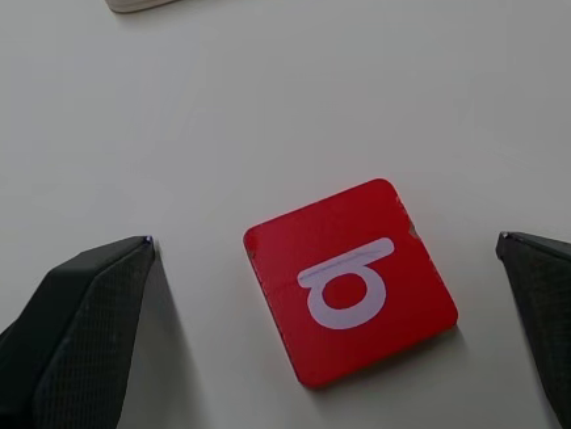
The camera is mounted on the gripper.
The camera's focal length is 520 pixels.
From the camera, how far is pixel (146, 400) in centimeters? No need to be exact.
about 10 cm

From the camera's point of view, is pixel (101, 366) more than 6 cm away? Write 1 for yes and 0 for no.
1

Find the distance between pixel (189, 285) and the camera. Report lengths in centimeters. No need to be exact.
about 10 cm

How far apart are pixel (263, 421) and pixel (146, 400) in real space, point to point in centimeters? No need to be exact.
about 2 cm

Give me the depth of pixel (425, 316). Report lengths in centimeters. No need to be exact.
about 9 cm

Give me the range from the camera to pixel (263, 421). Report lengths in centimeters. No need to be exact.
about 9 cm

What's the length of the vector from pixel (365, 324) to pixel (101, 366) in centimeters? No need to be exact.
about 4 cm

Give me the range from the camera to pixel (365, 324). Report lengths in centimeters. No need to be exact.
about 9 cm

